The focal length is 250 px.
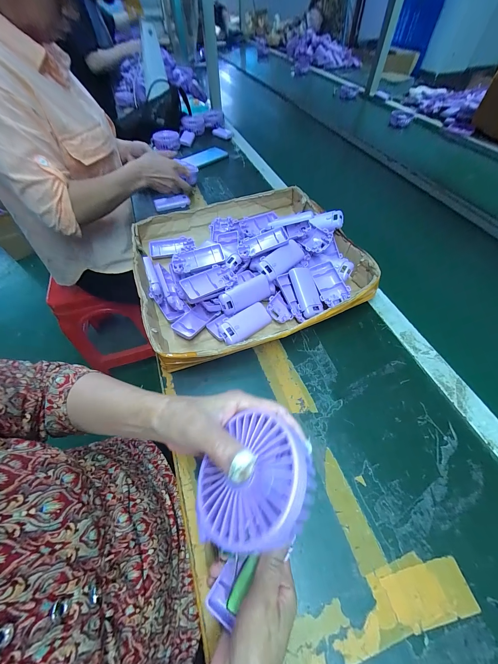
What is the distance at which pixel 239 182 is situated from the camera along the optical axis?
2.884 feet

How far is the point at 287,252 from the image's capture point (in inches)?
18.35

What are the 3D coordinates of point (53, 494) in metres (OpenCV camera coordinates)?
(-0.160, 0.133, 0.206)

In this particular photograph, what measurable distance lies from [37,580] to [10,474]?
75 mm

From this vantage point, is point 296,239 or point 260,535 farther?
point 296,239

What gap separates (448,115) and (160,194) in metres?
1.227

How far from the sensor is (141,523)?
307 millimetres

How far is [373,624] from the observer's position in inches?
9.72

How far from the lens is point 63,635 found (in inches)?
6.88

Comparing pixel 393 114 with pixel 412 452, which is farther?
pixel 393 114

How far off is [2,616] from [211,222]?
619 mm

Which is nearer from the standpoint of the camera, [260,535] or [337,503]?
[260,535]

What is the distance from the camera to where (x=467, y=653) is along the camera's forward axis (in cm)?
23.7

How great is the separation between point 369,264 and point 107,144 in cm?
69.9

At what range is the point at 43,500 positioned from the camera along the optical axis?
19.9cm

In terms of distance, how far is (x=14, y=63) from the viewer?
0.462m

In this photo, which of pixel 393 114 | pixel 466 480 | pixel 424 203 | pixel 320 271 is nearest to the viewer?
pixel 466 480

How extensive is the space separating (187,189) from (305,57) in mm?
2280

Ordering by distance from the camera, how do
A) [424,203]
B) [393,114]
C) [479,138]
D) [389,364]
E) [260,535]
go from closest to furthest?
1. [260,535]
2. [389,364]
3. [424,203]
4. [479,138]
5. [393,114]

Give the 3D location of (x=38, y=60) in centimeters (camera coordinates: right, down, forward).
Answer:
(-41.1, -53.0, 49.1)

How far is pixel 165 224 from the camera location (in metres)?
0.583

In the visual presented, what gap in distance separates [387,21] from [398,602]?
207.6cm

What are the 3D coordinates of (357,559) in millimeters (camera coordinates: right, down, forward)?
(119, 248, 274)
